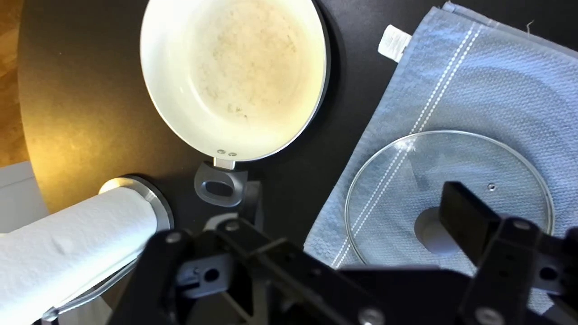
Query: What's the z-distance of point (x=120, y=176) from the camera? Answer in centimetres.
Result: 64.0 centimetres
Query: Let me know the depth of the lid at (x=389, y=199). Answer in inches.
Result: 19.2 inches
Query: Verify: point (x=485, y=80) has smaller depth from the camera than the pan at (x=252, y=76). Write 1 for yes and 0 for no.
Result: 1
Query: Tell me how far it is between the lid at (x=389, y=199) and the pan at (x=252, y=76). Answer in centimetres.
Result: 27.2 centimetres
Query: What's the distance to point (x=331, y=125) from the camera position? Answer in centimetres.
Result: 49.0 centimetres
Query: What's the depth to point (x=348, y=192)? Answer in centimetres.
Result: 49.6 centimetres
